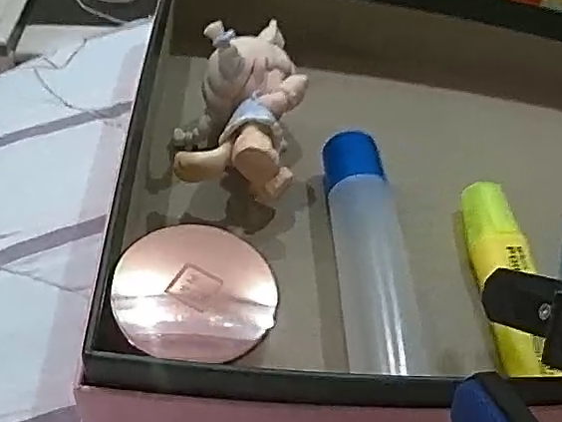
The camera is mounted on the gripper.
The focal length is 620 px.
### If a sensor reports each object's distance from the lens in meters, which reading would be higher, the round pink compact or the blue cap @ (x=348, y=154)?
the blue cap

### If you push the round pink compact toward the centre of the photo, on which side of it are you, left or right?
left

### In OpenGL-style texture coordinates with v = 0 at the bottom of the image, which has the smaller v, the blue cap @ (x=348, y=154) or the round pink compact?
the round pink compact

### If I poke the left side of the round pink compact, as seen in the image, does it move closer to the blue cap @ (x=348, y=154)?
yes

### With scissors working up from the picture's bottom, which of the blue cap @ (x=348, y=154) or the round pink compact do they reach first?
the round pink compact

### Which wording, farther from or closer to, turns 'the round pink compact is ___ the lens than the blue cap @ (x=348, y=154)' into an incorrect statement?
farther from

